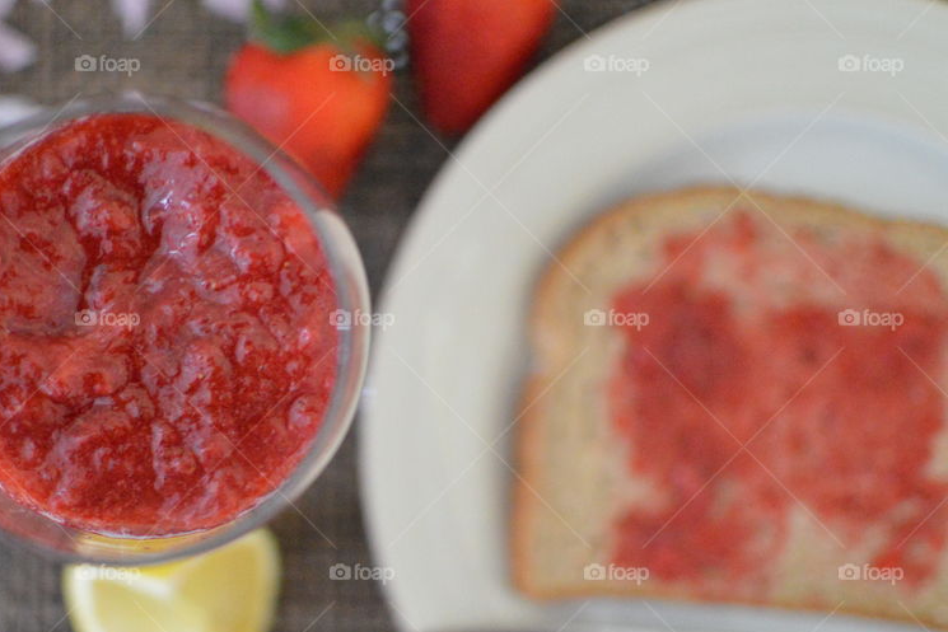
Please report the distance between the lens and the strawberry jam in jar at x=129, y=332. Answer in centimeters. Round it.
26 cm
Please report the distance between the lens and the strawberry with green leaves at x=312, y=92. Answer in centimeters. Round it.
32 cm
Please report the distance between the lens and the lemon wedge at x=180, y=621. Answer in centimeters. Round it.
33 cm
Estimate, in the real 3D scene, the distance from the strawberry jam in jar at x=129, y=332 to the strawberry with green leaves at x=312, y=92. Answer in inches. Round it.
3 in
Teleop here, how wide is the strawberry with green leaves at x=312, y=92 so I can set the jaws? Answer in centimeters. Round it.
4 cm
